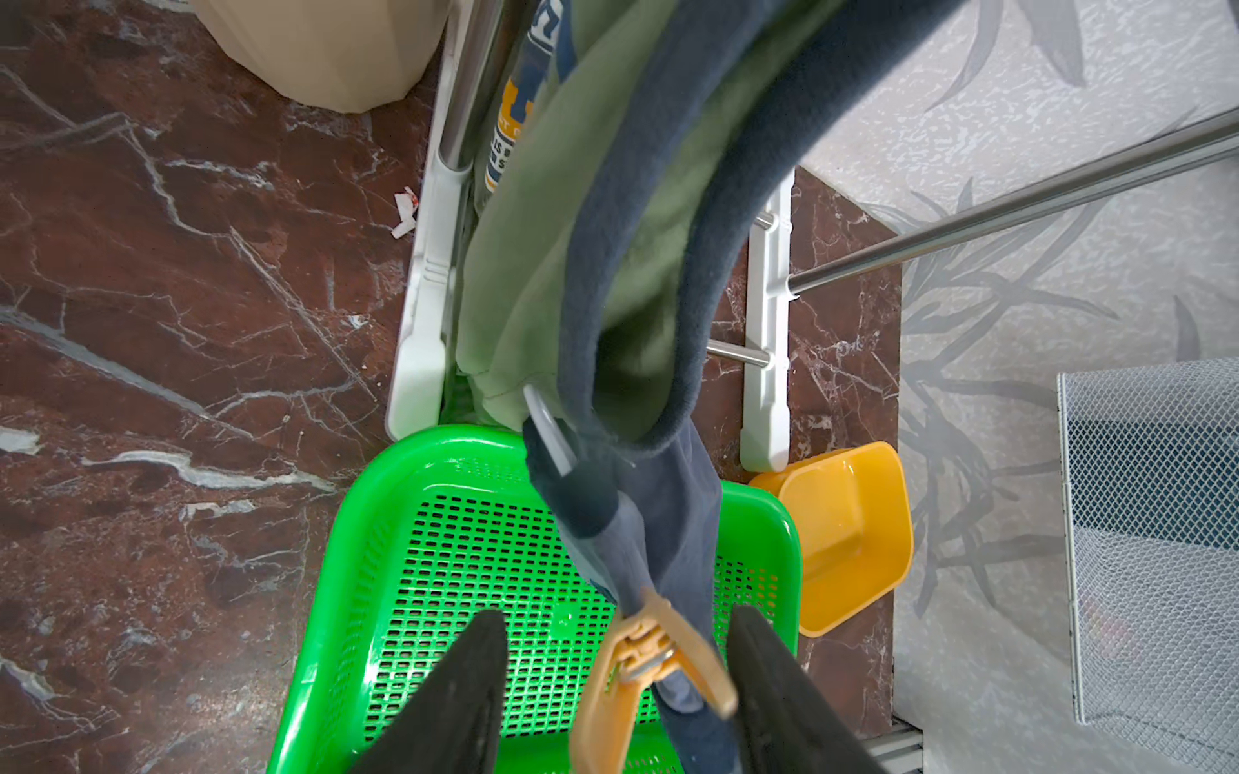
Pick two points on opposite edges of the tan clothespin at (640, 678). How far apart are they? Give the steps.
Actual span ~ 3.4 cm
Endpoints: (577, 711), (708, 644)
Apparent span = sqrt((708 - 577)**2 + (711 - 644)**2) = 147 px
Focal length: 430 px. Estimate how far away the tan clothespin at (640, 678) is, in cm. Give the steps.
Depth = focal length * actual span / apparent span = 430 * 3.4 / 147 = 9.9 cm
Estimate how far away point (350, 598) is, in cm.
23.6
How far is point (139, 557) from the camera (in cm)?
26.0
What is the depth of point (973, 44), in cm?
46.4
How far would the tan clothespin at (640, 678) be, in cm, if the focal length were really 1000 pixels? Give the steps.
Depth = focal length * actual span / apparent span = 1000 * 3.4 / 147 = 23.1 cm
